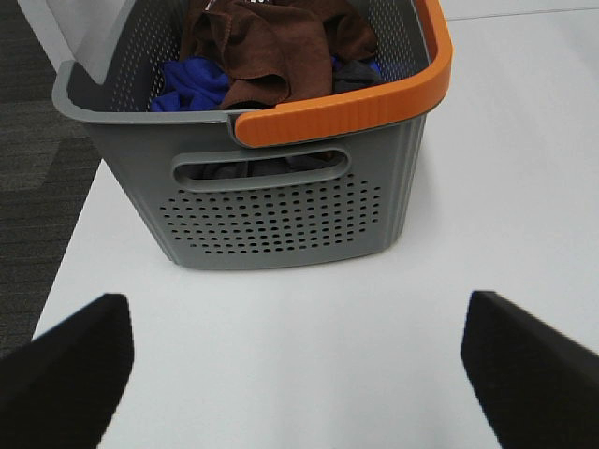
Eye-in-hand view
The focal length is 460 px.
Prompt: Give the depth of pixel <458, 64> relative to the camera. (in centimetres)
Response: That's 61.5 cm.

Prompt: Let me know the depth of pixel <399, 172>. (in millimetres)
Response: 342 mm, roughly.

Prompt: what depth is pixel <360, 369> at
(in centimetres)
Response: Maybe 36.0 cm.

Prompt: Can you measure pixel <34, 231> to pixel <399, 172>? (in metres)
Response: Just about 1.424 m.

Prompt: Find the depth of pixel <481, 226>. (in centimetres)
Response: Pixel <481, 226> sits about 44.0 cm away.

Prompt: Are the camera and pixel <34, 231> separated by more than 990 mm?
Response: Yes

